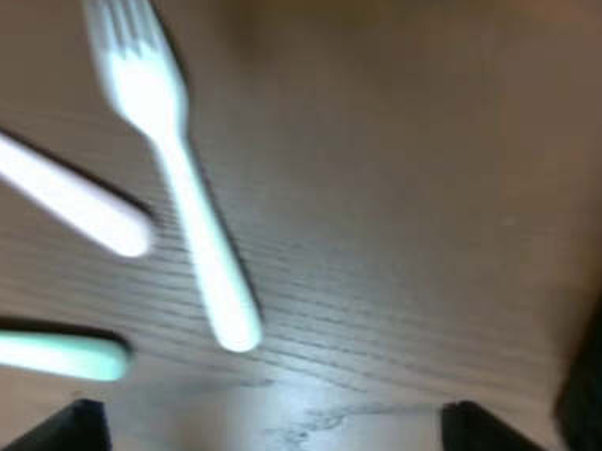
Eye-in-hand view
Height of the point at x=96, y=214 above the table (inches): 0.0
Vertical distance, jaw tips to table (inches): 5.4
